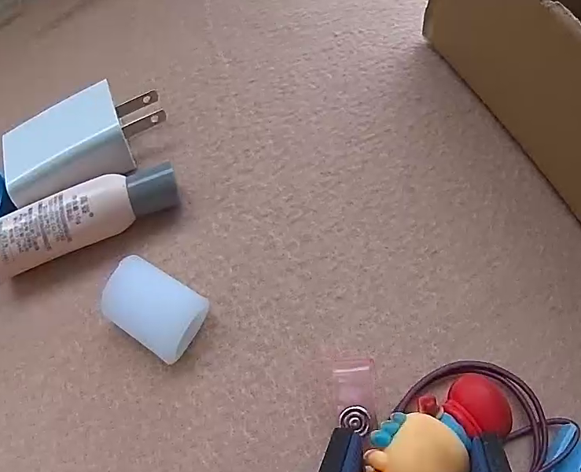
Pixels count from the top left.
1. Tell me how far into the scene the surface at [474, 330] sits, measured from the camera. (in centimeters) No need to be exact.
Maybe 14 cm.
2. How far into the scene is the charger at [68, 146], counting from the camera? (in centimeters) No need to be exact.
I'd say 15 cm.
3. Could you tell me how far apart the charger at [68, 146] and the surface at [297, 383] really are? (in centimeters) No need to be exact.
11 cm
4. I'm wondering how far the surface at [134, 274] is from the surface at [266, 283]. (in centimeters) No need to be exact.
About 4 cm.
